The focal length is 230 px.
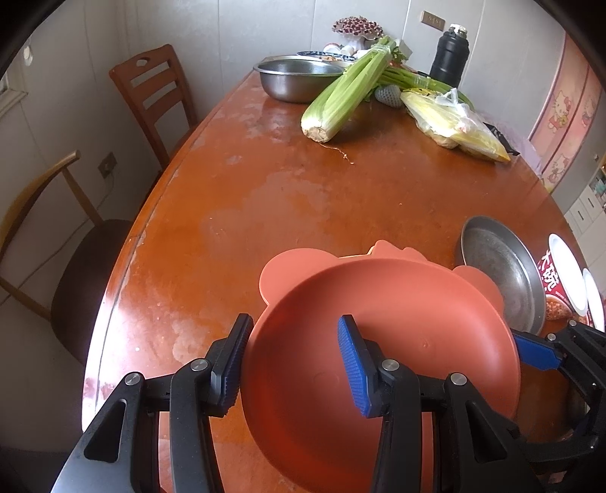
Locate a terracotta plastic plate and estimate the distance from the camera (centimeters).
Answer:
(398,334), 12.2 centimeters

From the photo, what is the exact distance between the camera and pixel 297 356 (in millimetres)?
110

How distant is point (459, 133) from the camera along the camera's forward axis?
10.18 inches

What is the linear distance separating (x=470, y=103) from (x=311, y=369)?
74.3 cm

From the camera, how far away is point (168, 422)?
0.342 ft

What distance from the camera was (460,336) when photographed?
0.113 m

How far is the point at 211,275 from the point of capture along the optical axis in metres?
0.162

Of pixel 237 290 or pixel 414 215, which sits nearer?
pixel 237 290

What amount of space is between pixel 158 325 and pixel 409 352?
0.164 m

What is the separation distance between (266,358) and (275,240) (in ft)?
0.330

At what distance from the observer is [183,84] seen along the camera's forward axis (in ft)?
2.452

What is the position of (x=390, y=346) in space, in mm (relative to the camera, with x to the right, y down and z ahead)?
(52, 49, 119)

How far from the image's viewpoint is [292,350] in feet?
0.362

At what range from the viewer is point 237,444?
0.337 feet

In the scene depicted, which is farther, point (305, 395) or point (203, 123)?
point (203, 123)

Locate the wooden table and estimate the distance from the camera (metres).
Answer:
(265,182), 0.218 metres

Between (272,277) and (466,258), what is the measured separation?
18.3cm

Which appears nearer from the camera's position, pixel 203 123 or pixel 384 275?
pixel 384 275

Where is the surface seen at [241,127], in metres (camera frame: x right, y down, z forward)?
(-0.081, -0.185, 0.283)
